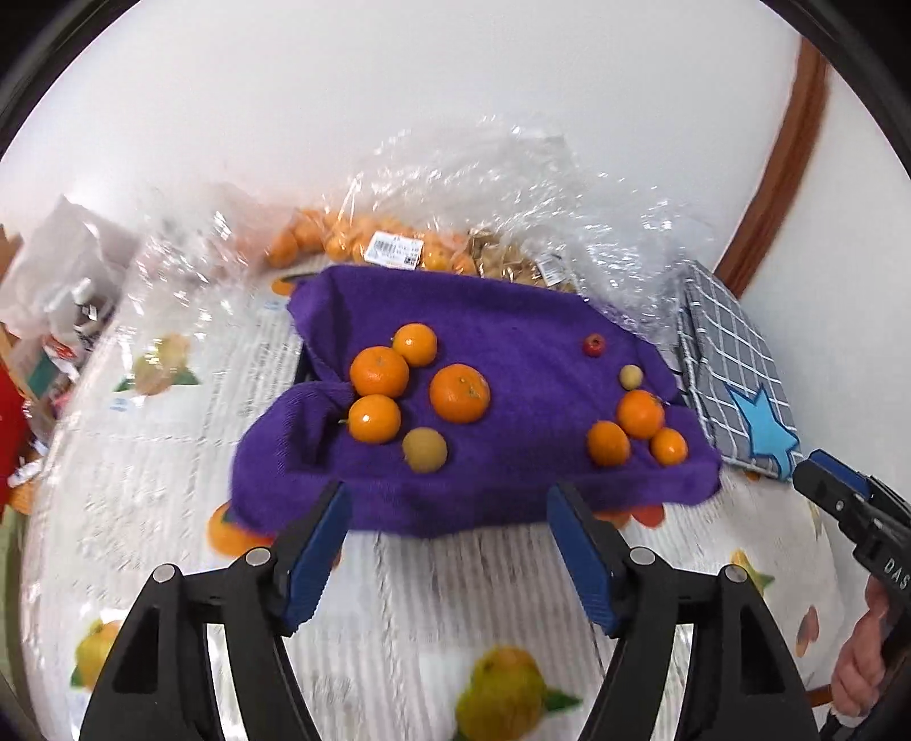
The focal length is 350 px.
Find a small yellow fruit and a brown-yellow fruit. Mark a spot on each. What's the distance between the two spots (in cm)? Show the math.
Small yellow fruit: pixel (631, 375), depth ≈ 30.3 cm
Brown-yellow fruit: pixel (424, 450), depth ≈ 20.7 cm
Difference in the image plane ≈ 19.5 cm
Depth difference = 30.3 − 20.7 = 9.6 cm
Total distance = √(difference in the image plane² + depth difference²) = √(19.5² + 9.6²) = 21.7 cm
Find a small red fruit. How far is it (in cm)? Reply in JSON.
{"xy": [594, 343], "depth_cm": 32.8}
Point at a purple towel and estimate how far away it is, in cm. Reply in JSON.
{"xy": [512, 341], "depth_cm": 31.9}
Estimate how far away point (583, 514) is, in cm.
8.8
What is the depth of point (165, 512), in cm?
15.8
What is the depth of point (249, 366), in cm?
24.5
